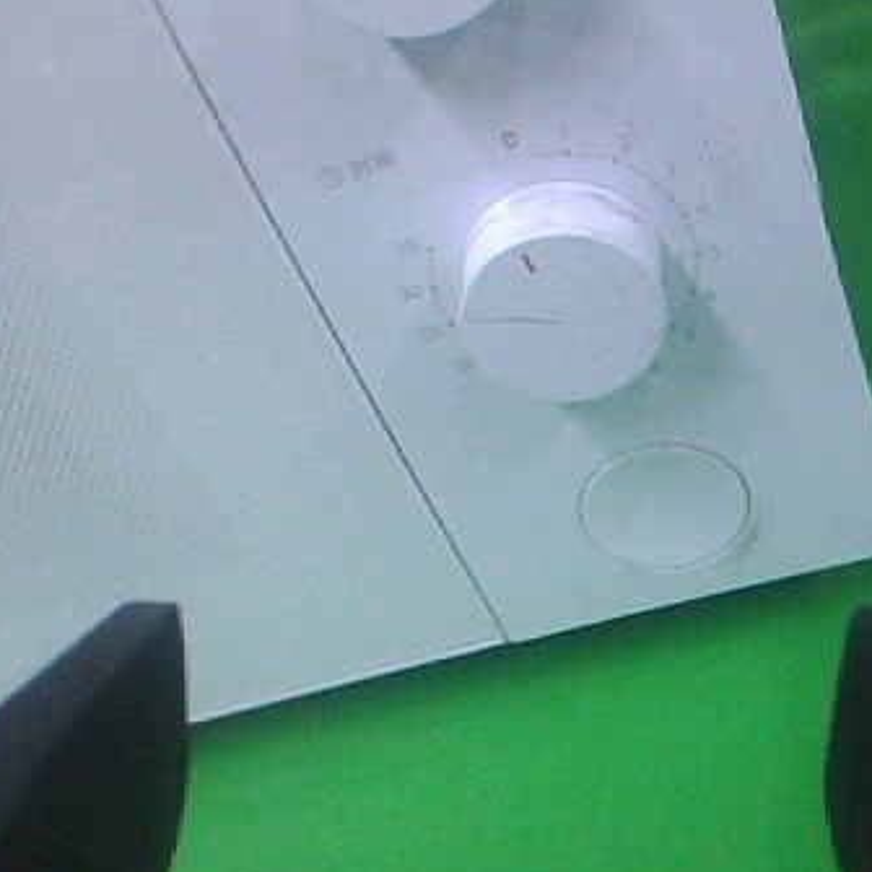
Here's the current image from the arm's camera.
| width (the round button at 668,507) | 0.035 meters. |
